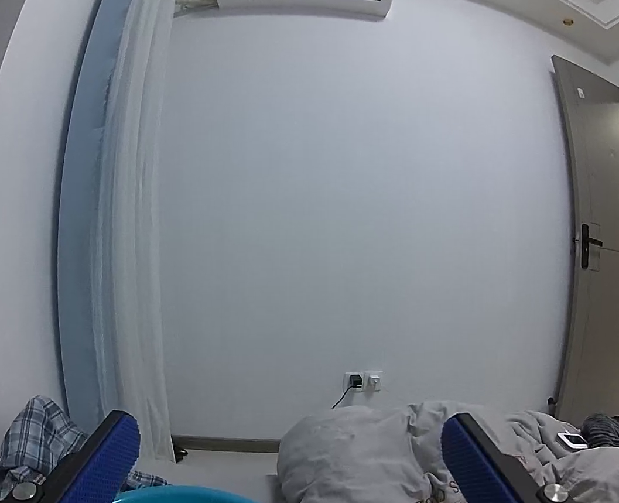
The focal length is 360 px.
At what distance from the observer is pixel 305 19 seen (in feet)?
4.939

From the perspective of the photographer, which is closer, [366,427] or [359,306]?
[366,427]

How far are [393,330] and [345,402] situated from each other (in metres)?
0.382

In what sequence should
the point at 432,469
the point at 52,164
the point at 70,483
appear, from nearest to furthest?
1. the point at 70,483
2. the point at 432,469
3. the point at 52,164

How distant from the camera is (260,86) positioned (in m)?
1.483

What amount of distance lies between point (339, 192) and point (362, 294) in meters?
0.437

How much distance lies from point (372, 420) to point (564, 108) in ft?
6.633

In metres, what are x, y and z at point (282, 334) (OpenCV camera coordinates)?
(-0.112, 0.346, 1.470)

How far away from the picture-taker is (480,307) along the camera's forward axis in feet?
5.068

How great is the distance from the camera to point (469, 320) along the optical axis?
5.052 ft

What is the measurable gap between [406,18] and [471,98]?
53.2 centimetres

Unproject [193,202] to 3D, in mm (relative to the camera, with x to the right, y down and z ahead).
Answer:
(-480, -216, 1450)

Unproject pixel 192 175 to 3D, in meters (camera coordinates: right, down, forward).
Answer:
(-0.487, -0.332, 1.451)

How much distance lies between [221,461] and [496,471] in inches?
62.31

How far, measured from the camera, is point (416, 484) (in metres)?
0.437

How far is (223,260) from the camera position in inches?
57.28

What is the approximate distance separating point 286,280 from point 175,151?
2.423 ft

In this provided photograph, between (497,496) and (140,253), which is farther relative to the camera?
(140,253)

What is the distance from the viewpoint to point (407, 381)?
1.512m

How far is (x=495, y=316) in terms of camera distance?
155.2cm

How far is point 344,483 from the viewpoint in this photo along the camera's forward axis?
0.420 meters

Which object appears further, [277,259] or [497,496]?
[277,259]

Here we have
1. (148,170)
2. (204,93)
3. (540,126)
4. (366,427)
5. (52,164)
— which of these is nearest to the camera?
(366,427)
